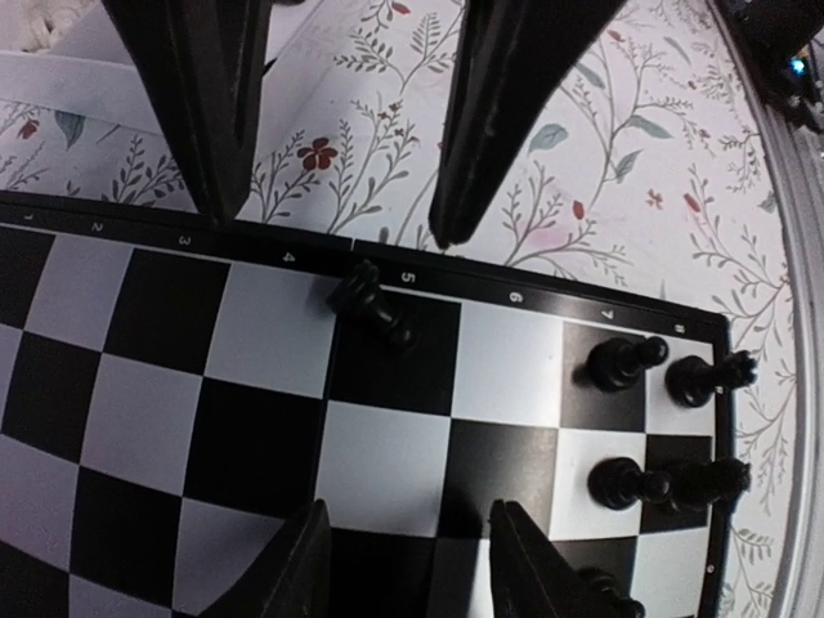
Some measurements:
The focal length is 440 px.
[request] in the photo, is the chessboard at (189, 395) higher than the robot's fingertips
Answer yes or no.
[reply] Yes
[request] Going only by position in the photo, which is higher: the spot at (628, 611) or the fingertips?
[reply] The fingertips
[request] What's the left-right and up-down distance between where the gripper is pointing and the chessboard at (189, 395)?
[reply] 5.6 centimetres left, 2.3 centimetres up
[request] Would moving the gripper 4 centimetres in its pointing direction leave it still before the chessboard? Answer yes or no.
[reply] No
